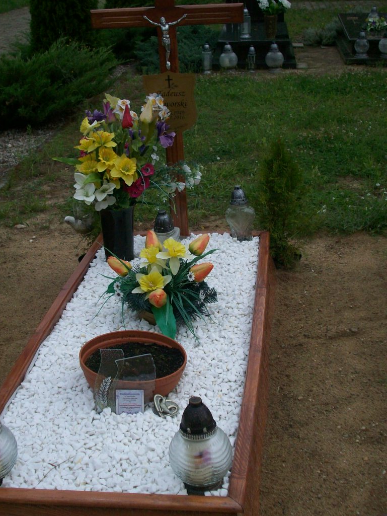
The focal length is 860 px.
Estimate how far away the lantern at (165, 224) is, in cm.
369.2
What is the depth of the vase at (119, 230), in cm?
371.7
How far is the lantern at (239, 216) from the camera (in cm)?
385.0
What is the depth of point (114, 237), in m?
3.643
